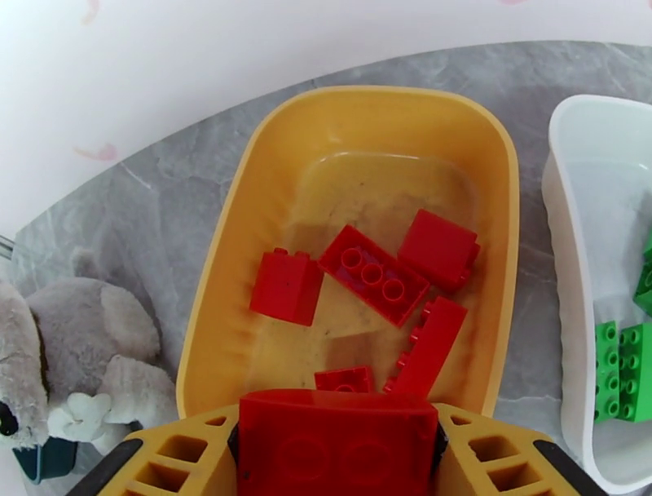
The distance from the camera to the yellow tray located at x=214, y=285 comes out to 19.0 cm.
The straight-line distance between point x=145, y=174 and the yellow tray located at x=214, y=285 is 22.0 cm.
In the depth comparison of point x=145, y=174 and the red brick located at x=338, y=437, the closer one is the red brick located at x=338, y=437.
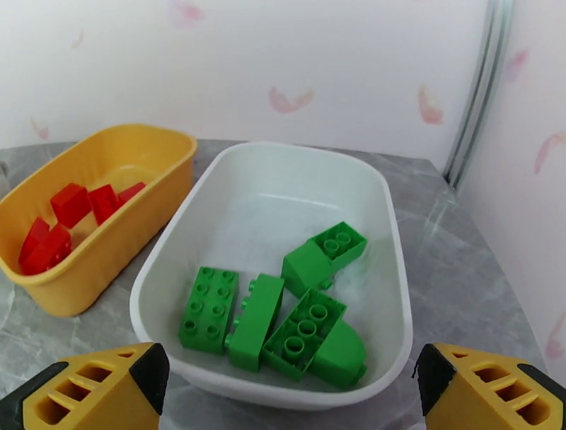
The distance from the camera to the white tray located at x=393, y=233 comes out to 21.3 cm.
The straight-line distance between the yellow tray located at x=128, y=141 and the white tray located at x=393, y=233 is 32.6 cm.
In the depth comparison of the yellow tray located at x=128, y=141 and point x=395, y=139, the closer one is the yellow tray located at x=128, y=141.
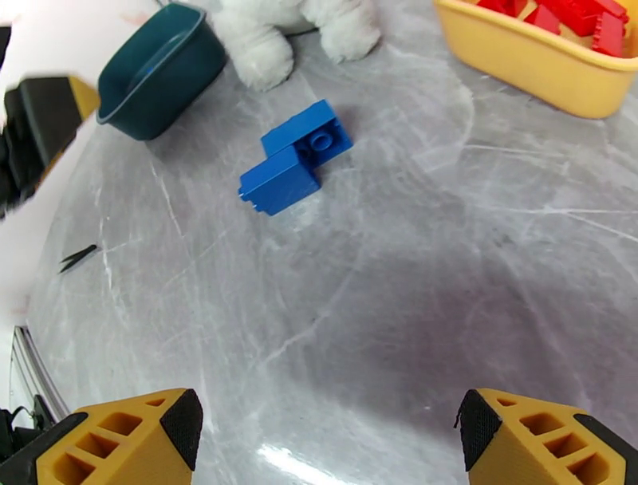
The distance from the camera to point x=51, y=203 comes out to 40.8 cm.
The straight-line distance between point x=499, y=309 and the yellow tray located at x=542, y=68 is 13.4 cm.
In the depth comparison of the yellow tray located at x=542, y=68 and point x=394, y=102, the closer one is the yellow tray located at x=542, y=68.
